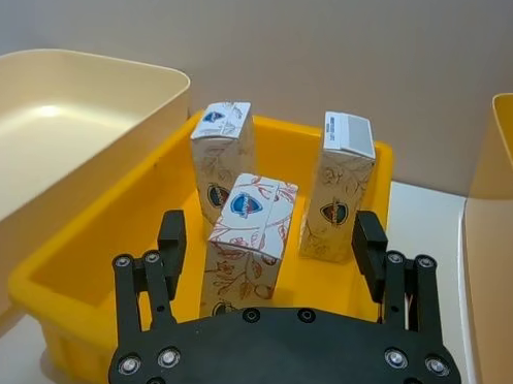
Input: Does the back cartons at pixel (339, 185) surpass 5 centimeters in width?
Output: no
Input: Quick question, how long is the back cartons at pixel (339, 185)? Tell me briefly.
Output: Around 11.4 centimeters, longest side.
